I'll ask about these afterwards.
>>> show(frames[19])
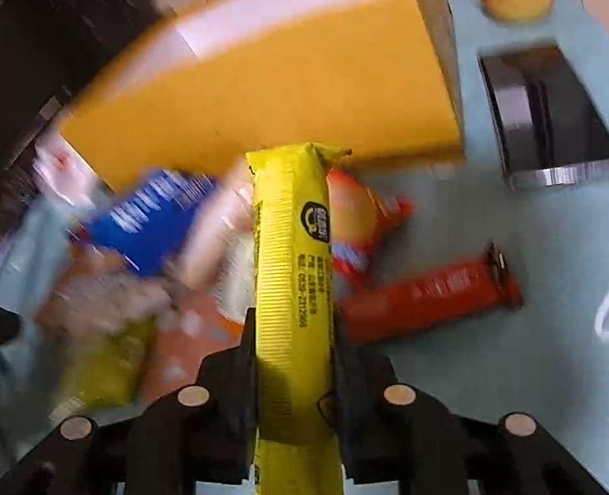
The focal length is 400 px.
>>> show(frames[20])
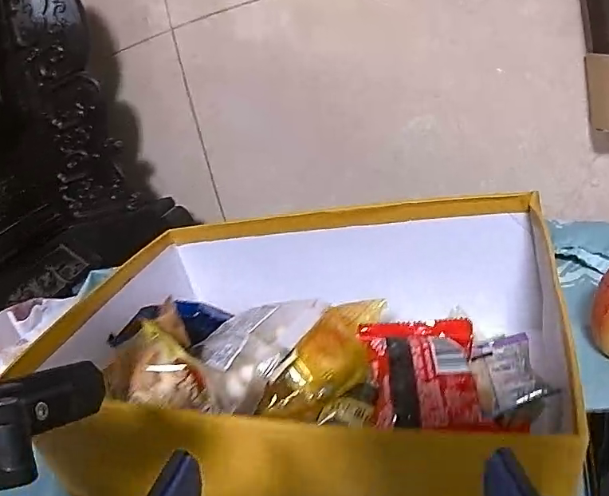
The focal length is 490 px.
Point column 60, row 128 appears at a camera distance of 23.2 in.
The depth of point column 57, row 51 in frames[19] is 21.2 in.
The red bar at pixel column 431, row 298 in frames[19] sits 6.9 in from the camera.
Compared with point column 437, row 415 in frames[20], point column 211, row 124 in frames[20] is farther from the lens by 16.3 in.
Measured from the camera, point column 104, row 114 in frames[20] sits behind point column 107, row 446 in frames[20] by 13.3 in.
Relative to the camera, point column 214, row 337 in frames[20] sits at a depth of 11.7 in.
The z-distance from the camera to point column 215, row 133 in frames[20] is 24.7 in.
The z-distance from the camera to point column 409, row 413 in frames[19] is 2.8 in.
